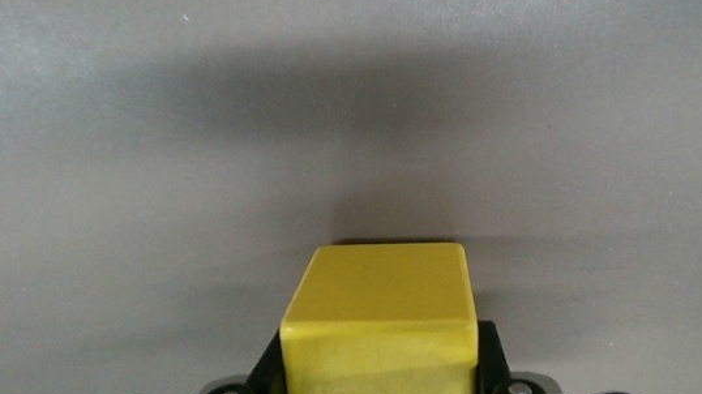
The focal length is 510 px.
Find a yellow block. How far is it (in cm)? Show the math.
Pixel: (379, 324)
Opposite edges: (285, 358), (476, 358)
Apparent size = 476 - 285 = 191 px
Physical size ≈ 4.9 cm
Distance from the camera = focal length * physical size / apparent size = 510 * 4.9 / 191 = 13.1 cm
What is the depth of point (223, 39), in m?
0.158
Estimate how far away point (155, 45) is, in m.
0.158
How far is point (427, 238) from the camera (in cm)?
17.4
